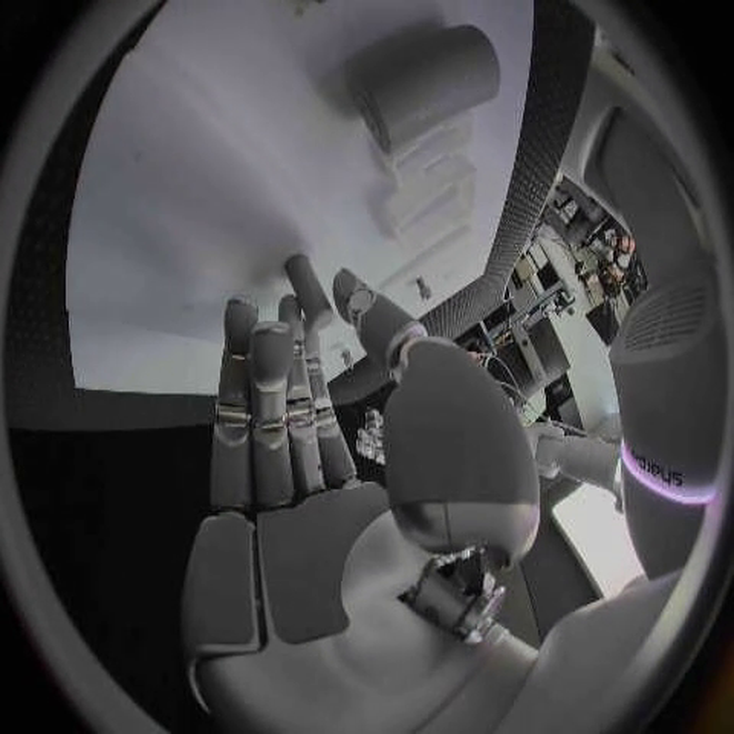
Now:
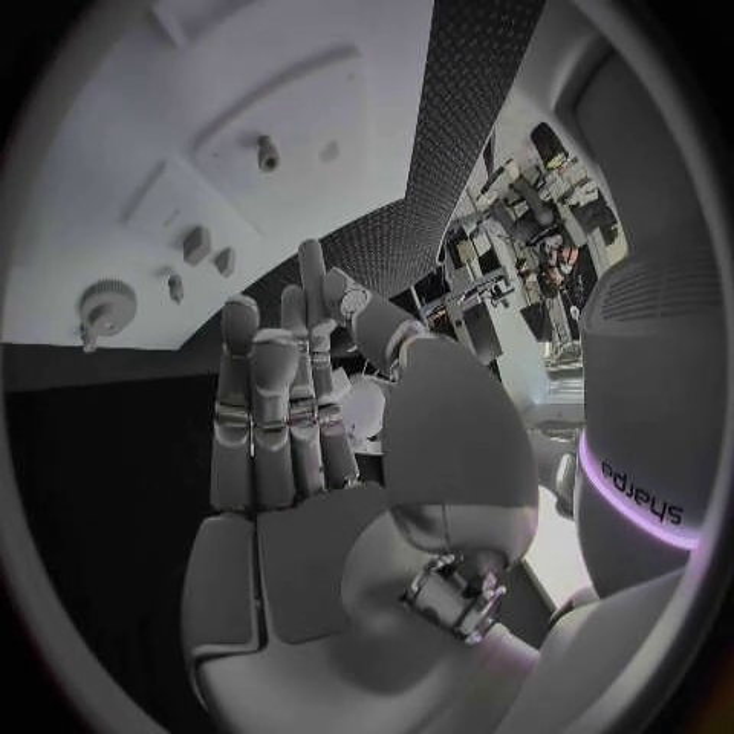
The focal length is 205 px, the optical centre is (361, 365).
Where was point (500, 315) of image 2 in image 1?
[565, 325]
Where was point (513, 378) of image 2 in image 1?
[583, 391]
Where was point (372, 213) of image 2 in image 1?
[462, 286]
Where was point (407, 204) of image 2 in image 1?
[484, 273]
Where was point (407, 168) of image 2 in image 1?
[486, 257]
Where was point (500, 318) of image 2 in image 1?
[565, 329]
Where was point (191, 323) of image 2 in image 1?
[331, 372]
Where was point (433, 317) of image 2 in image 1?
[499, 339]
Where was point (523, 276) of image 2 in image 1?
[584, 278]
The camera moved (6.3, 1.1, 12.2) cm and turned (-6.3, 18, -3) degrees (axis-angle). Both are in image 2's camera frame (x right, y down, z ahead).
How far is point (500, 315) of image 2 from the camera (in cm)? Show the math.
Match in image 1: (565, 325)
Lens distortion: too large to triangulate
Depth ~ 307.9 cm
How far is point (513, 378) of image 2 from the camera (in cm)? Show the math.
Match in image 1: (583, 391)
Lens distortion: too large to triangulate
Depth ~ 324.1 cm
